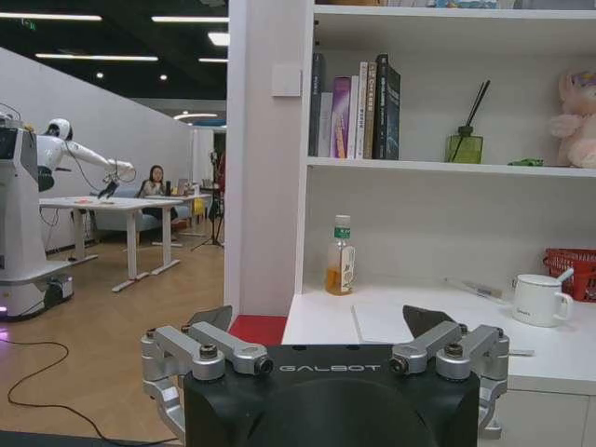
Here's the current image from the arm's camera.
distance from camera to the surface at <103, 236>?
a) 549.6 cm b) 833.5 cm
a
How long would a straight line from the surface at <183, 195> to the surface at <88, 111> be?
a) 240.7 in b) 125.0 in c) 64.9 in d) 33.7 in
c
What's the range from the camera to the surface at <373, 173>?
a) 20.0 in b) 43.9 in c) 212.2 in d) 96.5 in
b
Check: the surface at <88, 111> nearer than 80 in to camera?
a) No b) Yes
a
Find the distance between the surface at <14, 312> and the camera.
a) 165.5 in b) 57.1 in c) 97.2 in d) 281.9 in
c
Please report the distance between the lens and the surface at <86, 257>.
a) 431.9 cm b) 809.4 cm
a
